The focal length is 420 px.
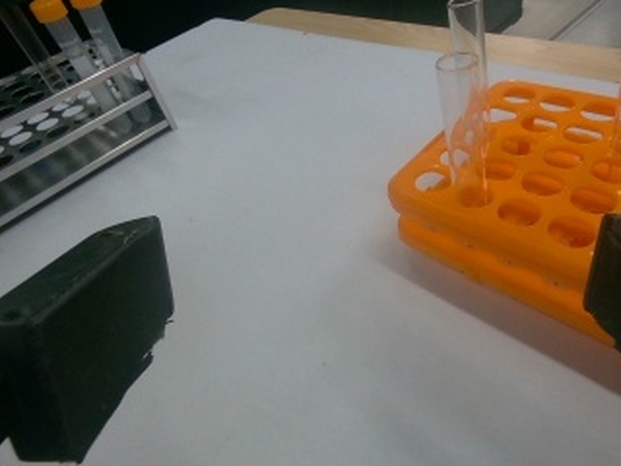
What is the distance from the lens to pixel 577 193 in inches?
6.96

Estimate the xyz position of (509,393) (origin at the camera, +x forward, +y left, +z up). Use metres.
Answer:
(0.171, -0.084, -0.068)

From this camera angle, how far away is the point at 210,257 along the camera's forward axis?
277 millimetres

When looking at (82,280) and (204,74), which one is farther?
(204,74)

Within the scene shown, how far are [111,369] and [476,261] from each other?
167 mm

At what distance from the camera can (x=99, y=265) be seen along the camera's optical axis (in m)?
0.071

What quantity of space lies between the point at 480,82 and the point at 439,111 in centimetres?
19.1

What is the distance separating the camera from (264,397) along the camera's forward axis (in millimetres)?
199

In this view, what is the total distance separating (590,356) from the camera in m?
0.173

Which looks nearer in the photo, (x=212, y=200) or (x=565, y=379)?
(x=565, y=379)

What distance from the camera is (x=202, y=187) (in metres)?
0.334

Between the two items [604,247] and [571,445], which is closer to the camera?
[604,247]

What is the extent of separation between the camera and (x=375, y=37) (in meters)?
0.512

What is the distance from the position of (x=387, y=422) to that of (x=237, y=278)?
0.122 meters

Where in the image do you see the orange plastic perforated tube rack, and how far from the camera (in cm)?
[557, 208], 17.2 cm

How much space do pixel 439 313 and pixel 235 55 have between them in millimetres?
432

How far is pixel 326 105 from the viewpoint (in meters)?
0.381

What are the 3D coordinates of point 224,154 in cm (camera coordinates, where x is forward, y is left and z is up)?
(36.3, 7.2, 6.6)
